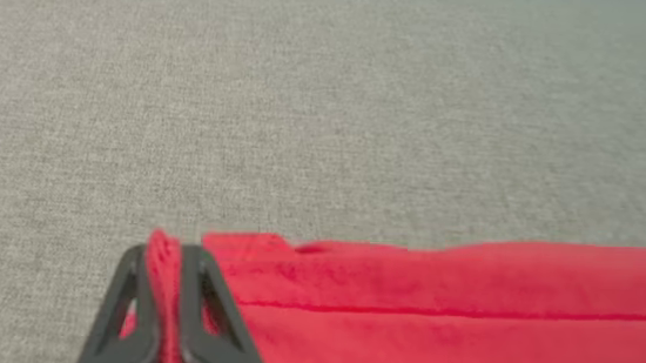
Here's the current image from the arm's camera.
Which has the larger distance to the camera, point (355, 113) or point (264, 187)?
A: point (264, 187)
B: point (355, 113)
B
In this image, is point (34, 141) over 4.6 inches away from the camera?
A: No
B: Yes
B
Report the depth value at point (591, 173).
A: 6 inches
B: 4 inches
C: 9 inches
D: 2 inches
C
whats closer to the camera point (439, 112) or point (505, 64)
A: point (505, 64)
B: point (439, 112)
B
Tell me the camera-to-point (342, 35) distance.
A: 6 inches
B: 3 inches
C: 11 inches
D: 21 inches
C
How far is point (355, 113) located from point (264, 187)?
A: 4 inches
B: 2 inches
B
